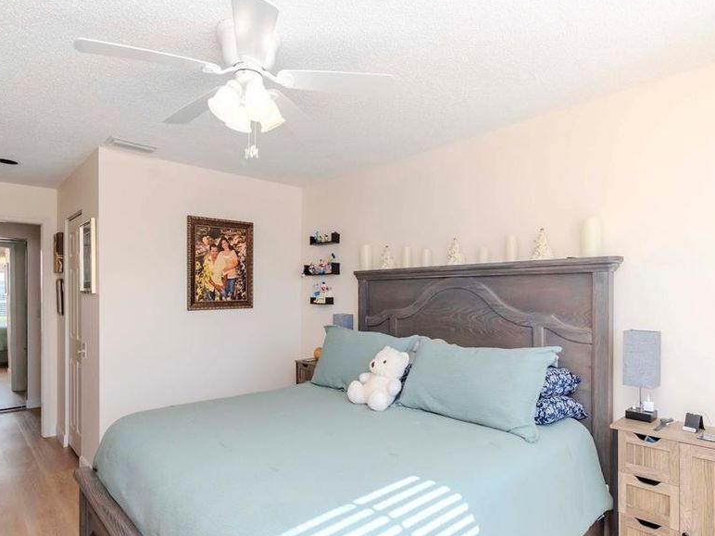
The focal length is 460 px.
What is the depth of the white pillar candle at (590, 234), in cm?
243.4
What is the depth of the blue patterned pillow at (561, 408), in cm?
228.3
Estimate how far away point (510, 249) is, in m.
2.83
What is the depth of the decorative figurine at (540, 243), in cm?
265.6
